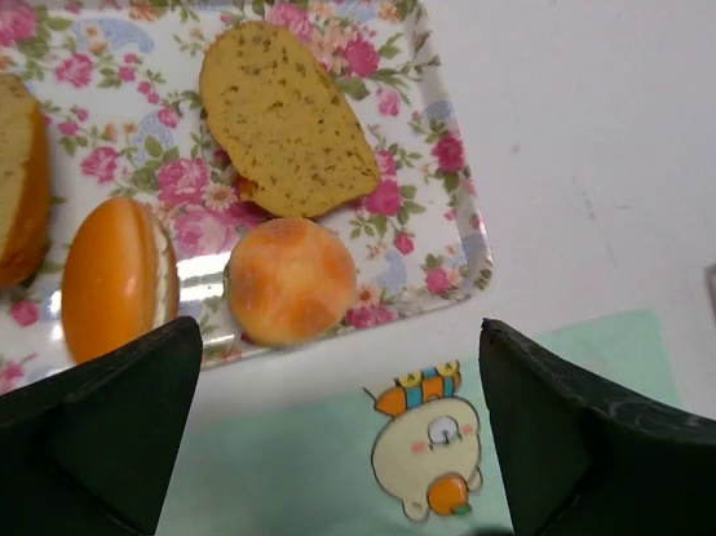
Distance, the point @ (291, 280) to the floral tray @ (450, 153)?

That's roughly 142 mm.

Is the point @ (291, 280) more in the foreground than the floral tray @ (450, 153)? Write 1 for yes and 0 for no.

1

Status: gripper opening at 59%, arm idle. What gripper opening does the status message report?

59%

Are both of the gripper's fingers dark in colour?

Yes, both are black.

How far away from the viewer does the bread @ (114, 280) sit?

I'd say 206 mm.

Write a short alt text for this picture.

A robot gripper hovers above a white table with bread-like items on a flowery tray and a green mat beside it.

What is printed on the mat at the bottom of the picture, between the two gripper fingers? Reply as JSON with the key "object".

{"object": "cartoon animal character"}

depth of the surface at (325, 381)

That's 280 mm.

